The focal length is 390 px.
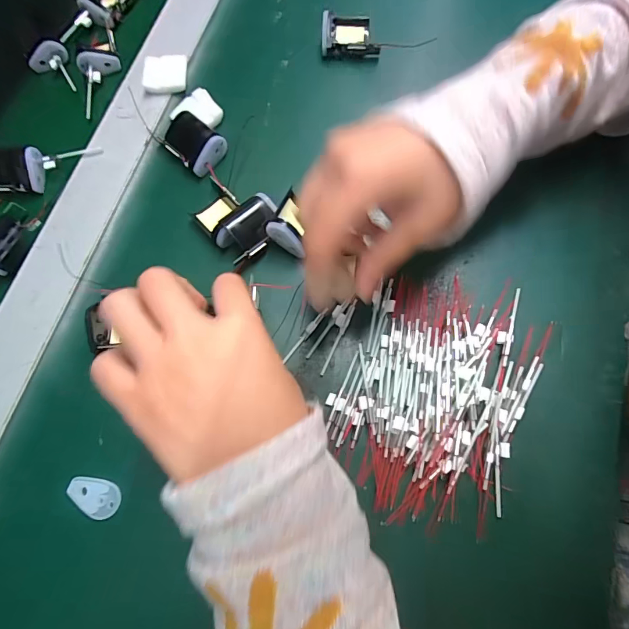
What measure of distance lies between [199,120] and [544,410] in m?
0.336

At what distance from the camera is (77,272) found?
0.961ft

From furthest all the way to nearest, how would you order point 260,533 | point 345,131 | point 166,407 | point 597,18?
point 597,18, point 345,131, point 166,407, point 260,533

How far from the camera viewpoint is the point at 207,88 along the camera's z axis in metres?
0.338

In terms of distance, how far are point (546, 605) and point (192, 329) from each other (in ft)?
0.853

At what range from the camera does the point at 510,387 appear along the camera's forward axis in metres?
0.257

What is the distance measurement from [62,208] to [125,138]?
7.9cm

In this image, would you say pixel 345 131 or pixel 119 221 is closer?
pixel 345 131

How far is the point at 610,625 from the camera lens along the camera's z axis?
0.225 metres

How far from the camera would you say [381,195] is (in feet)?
0.571

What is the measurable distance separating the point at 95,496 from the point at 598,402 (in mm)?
336

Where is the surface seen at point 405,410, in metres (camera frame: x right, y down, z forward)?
(0.059, 0.062, 0.251)

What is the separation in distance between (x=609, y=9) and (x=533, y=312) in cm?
17.8

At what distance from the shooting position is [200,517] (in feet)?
0.444

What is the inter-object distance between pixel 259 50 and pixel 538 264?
312 mm

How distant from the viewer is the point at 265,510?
134 millimetres

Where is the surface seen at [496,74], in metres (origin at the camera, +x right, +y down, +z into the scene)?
(0.089, -0.117, 0.189)

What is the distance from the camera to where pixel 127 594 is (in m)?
0.236

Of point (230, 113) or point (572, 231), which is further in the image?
point (230, 113)

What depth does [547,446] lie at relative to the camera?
0.250m

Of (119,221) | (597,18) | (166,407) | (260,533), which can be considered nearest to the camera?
(260,533)

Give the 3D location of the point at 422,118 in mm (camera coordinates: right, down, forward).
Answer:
(52, -95, 187)

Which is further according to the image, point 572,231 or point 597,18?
point 572,231
